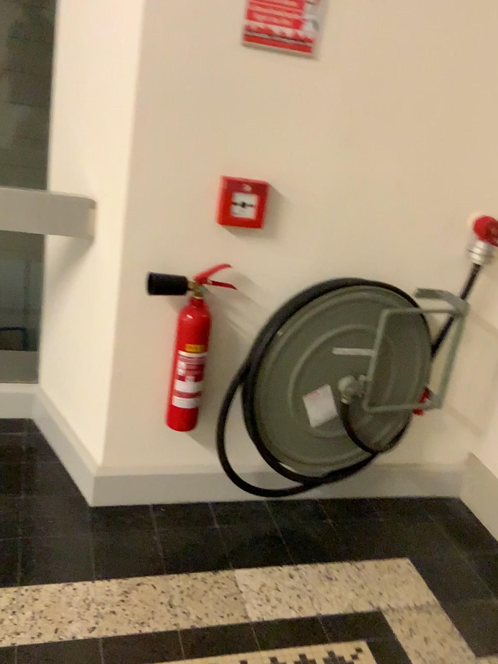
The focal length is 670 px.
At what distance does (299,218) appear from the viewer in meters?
2.05

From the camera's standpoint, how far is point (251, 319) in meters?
2.11

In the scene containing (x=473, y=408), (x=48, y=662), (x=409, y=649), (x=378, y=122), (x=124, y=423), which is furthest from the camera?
(x=473, y=408)

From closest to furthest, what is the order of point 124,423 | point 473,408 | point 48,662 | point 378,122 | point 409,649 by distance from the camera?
point 48,662 → point 409,649 → point 378,122 → point 124,423 → point 473,408

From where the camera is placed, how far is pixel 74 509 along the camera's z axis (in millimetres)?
2149

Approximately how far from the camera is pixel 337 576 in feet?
6.76

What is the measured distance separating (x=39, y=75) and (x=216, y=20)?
75 centimetres

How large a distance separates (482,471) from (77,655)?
1524mm

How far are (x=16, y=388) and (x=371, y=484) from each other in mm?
1411

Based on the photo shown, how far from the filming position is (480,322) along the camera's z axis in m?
2.39

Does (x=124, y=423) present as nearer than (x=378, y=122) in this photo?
No

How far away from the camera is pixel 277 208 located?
2019mm

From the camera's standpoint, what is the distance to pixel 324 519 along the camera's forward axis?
2.31 m

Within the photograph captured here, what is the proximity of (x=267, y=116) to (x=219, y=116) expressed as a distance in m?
0.14

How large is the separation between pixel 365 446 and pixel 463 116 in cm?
111

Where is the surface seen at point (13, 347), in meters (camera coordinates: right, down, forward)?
(-0.96, 0.06, 2.76)

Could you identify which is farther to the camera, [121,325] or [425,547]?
[425,547]

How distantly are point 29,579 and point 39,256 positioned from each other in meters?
1.14

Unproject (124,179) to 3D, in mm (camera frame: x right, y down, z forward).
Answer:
(-342, -419, 1864)

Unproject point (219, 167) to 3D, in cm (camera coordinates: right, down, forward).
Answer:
(-8, -47, 192)

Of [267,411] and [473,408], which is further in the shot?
[473,408]

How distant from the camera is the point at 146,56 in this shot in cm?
176

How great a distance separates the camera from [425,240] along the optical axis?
86.0 inches
